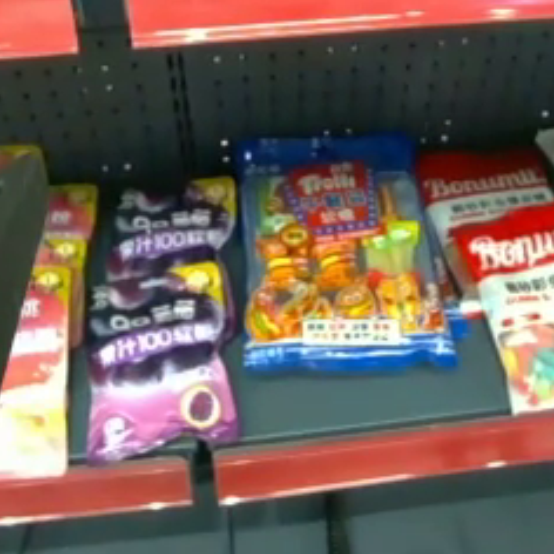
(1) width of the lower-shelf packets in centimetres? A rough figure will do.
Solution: 16 centimetres
